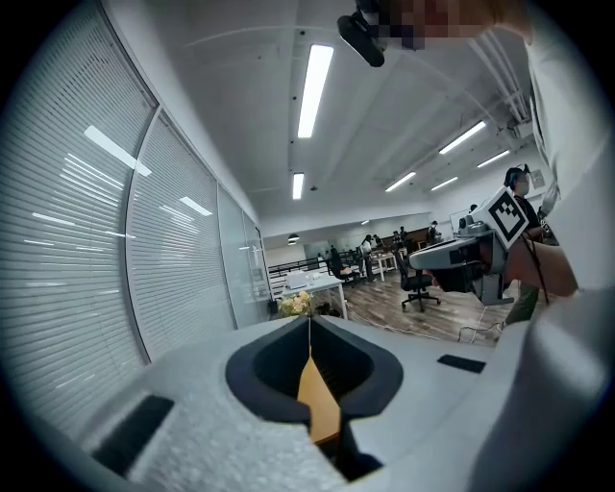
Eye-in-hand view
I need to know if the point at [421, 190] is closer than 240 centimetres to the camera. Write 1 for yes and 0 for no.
0
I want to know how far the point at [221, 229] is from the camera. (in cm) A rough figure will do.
157 centimetres
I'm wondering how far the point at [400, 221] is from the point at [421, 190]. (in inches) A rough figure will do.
75 inches
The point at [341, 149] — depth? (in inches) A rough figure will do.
129 inches
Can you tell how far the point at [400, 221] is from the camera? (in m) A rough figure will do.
5.60 metres
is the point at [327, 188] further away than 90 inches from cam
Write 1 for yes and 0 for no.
1
